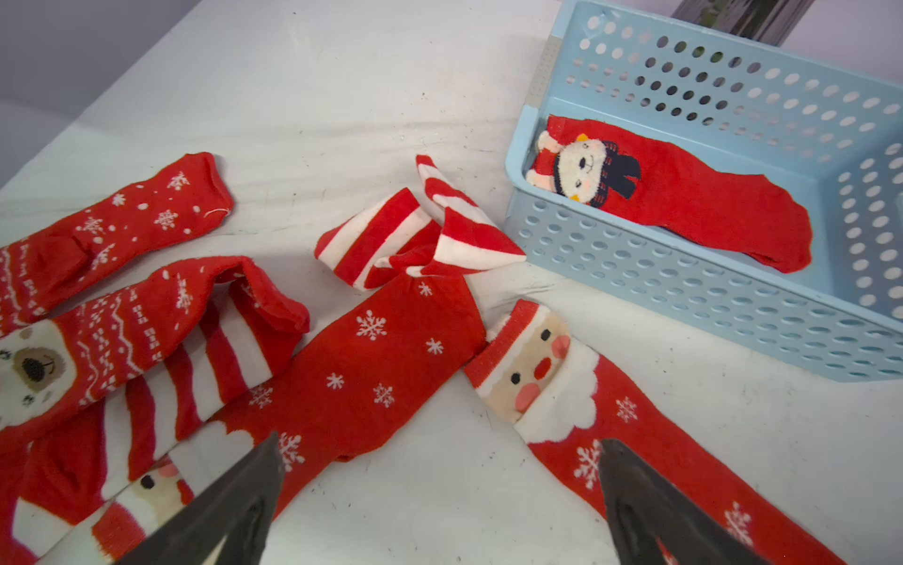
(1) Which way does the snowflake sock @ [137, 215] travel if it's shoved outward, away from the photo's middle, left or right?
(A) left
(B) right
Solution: (A) left
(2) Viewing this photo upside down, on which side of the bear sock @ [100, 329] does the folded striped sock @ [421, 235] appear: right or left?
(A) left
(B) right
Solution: (A) left
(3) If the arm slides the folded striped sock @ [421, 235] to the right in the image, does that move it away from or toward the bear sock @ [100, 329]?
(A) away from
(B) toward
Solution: (A) away from
